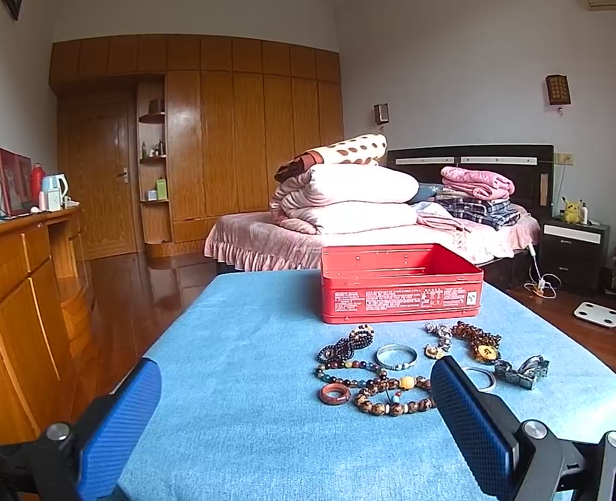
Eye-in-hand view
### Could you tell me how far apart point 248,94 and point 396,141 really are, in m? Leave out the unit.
1.792

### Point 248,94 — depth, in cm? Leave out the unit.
360.6

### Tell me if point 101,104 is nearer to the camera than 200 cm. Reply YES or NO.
NO.

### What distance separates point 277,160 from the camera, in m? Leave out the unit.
3.931

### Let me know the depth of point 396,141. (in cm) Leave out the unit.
354.8

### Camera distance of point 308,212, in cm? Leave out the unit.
155.2

